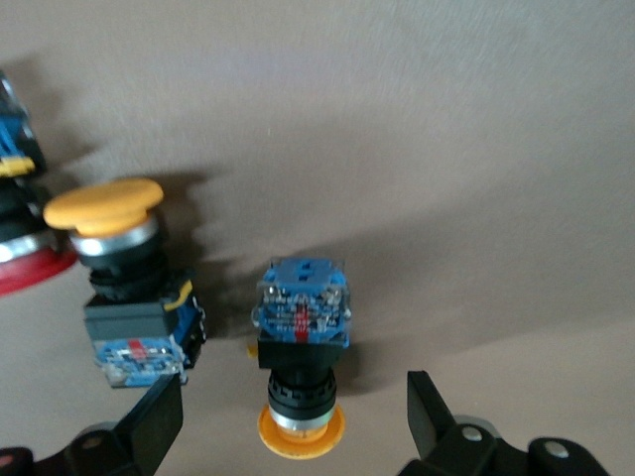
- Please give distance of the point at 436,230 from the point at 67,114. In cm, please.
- About 15.3 cm apart.
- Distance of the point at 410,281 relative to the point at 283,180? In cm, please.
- The distance is about 6.9 cm.
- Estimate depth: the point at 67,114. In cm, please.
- 14.8 cm or so.
